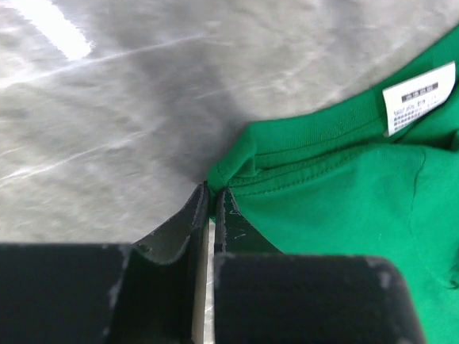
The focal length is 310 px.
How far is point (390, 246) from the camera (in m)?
0.211
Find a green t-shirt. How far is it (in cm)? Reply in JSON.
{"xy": [321, 181], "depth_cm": 16.3}
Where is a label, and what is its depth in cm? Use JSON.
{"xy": [416, 96], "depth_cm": 14.6}
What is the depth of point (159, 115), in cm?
13.1
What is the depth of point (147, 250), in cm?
7.3
